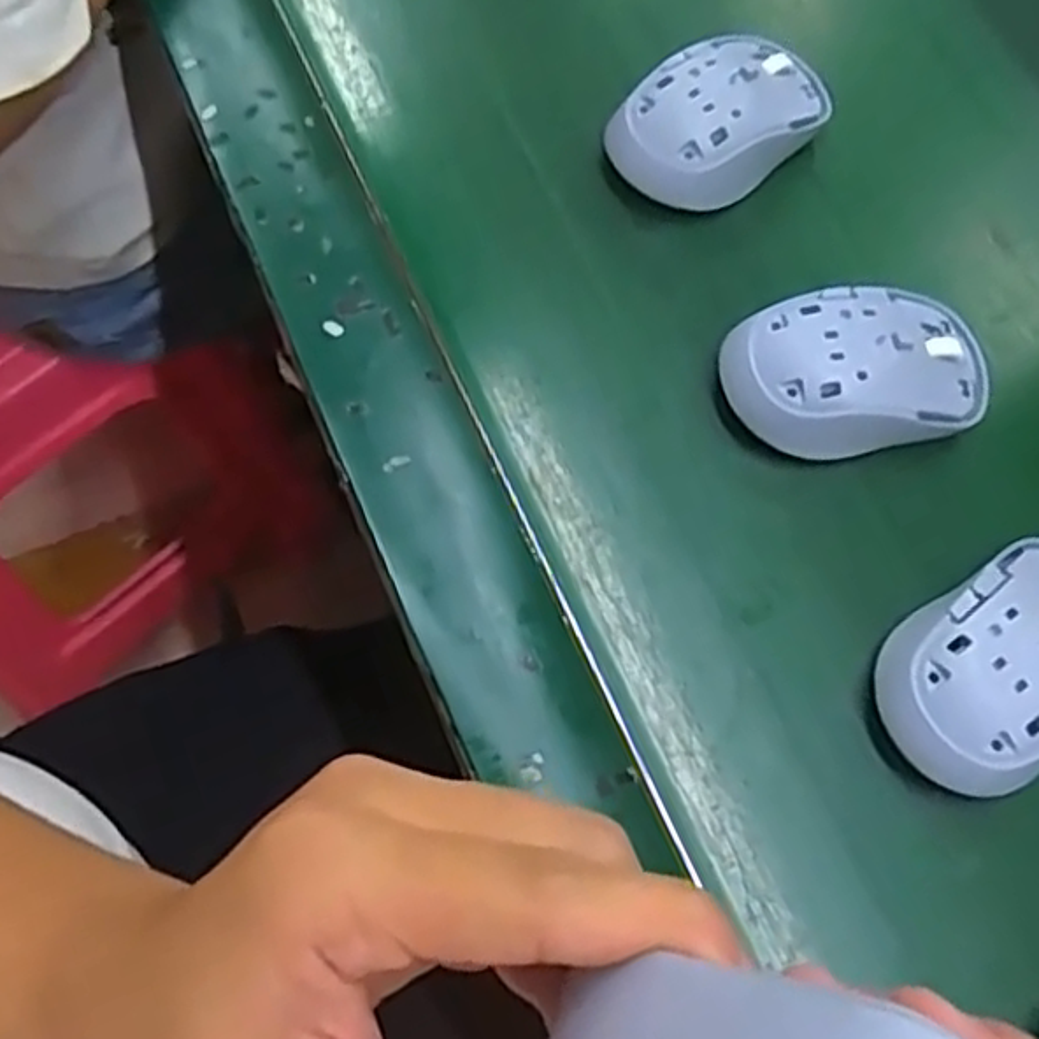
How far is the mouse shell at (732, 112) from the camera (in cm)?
44.4
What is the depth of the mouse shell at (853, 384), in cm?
40.1
